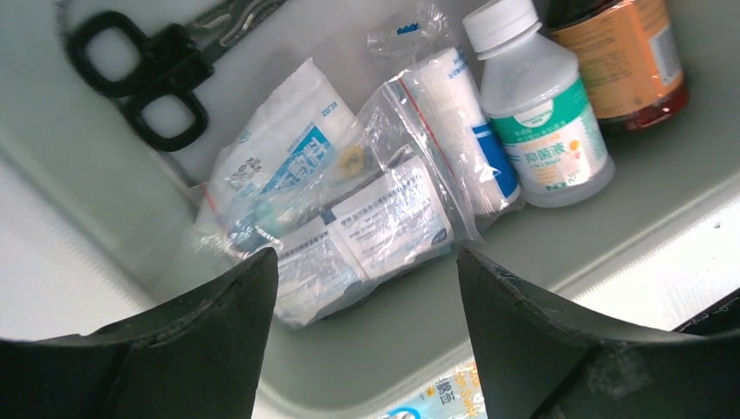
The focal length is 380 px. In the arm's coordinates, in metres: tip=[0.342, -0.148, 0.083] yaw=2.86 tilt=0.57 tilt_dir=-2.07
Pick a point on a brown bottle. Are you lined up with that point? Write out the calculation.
Brown bottle: at (615, 32)
Going straight down, the gripper lands at: (359, 229)
Gap right in the image ≈ 0.109 m
Gap up in the image ≈ 0.086 m
Image right, in the arm's axes = (cos(yaw), sin(yaw)) = (cos(2.86), sin(2.86)) = (-0.961, 0.278)
Image up, in the arm's axes = (-sin(yaw), cos(yaw)) = (-0.278, -0.961)
Move = gap right * image right + gap up * image up = 0.109 * (-0.961, 0.278) + 0.086 * (-0.278, -0.961) = (-0.129, -0.052) m
Goal = tip + move = (0.342, -0.148) + (-0.129, -0.052) = (0.213, -0.200) m
Distance to move = sqrt((-0.129)^2 + (-0.052)^2) = 0.139 m
Lined up (within 0.02 m)? 0.139 >= 0.02, so no
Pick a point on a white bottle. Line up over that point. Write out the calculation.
White bottle: at (535, 105)
Going straight down, the gripper lands at: (359, 229)
Gap right in the image ≈ 0.077 m
Gap up in the image ≈ 0.055 m
Image right, in the arm's axes = (cos(yaw), sin(yaw)) = (cos(2.86), sin(2.86)) = (-0.961, 0.278)
Image up, in the arm's axes = (-sin(yaw), cos(yaw)) = (-0.278, -0.961)
Move = gap right * image right + gap up * image up = 0.077 * (-0.961, 0.278) + 0.055 * (-0.278, -0.961) = (-0.089, -0.031) m
Goal = tip + move = (0.342, -0.148) + (-0.089, -0.031) = (0.253, -0.179) m
Distance to move = sqrt((-0.089)^2 + (-0.031)^2) = 0.094 m
Lined up before the move (within 0.02 m)? 0.094 >= 0.02, so no
